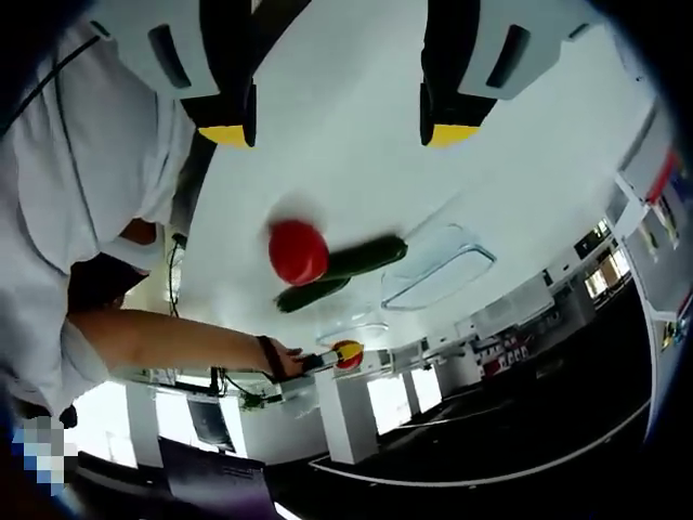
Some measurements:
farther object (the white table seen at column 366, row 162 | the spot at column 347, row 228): spot at column 347, row 228
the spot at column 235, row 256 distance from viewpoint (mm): 279
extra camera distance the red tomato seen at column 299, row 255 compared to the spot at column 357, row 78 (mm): 97
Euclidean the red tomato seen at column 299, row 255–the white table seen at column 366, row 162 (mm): 113
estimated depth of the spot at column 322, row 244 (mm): 243
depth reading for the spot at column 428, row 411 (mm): 5302
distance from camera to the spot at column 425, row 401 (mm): 5366
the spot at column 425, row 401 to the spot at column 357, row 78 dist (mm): 7264
